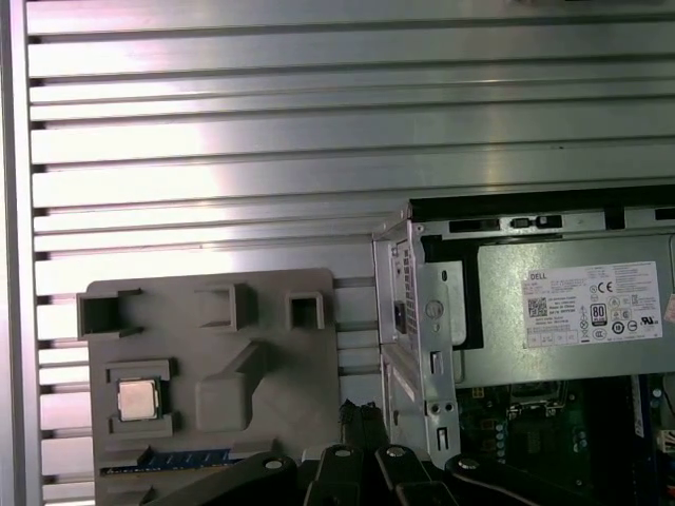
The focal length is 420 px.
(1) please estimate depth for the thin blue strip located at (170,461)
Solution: 35.0 centimeters
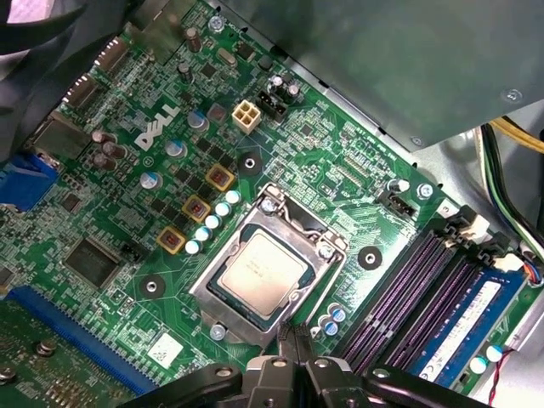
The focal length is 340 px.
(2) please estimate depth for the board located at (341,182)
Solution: 16.7 centimeters
